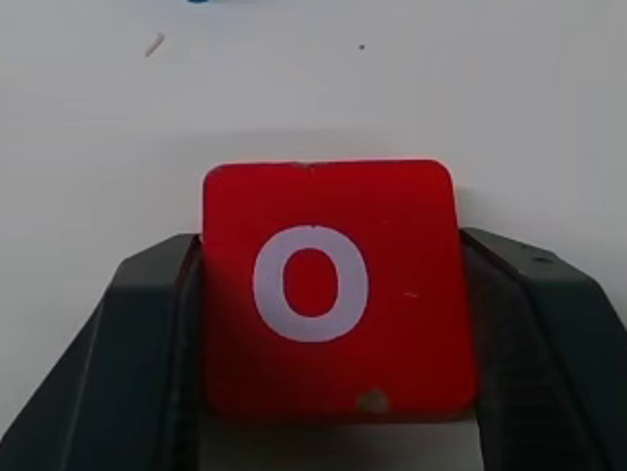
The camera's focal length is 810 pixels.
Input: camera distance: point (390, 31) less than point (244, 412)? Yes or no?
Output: No
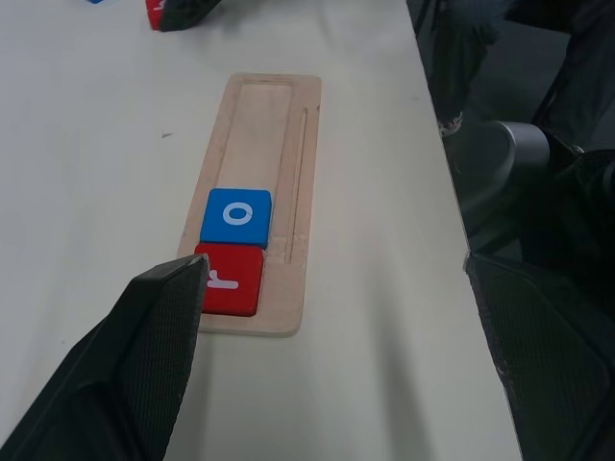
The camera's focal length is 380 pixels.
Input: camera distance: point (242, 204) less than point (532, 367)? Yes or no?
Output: No
